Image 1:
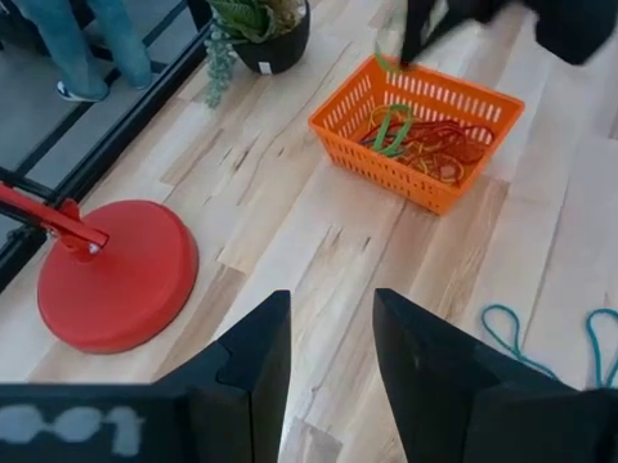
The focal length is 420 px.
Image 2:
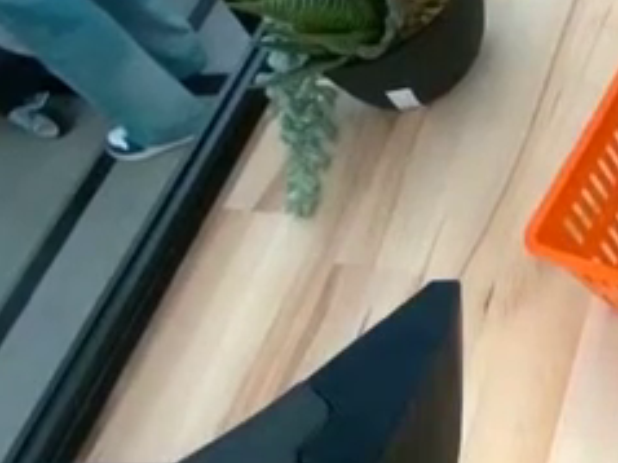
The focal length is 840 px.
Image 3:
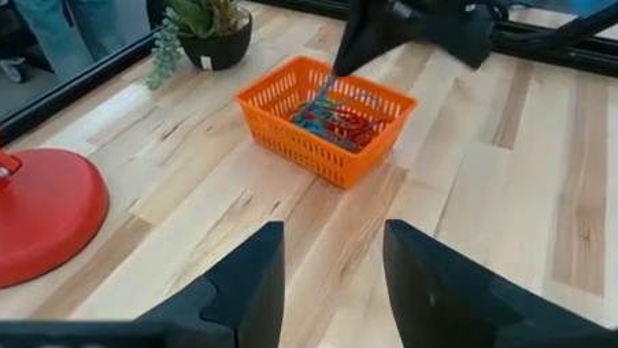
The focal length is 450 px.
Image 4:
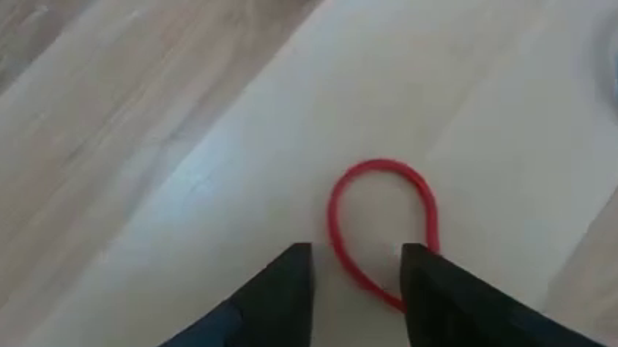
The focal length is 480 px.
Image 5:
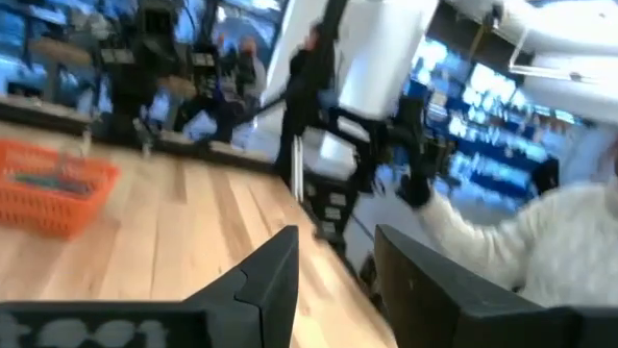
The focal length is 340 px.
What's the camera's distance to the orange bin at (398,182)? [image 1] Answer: 36.4cm
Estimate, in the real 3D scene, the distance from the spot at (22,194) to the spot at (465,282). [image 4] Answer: 9.7cm
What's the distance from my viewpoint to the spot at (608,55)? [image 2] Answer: 39.1cm
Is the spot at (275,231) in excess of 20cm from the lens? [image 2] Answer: yes
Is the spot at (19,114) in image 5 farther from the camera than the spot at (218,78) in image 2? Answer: no
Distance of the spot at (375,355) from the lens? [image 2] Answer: 8.3cm
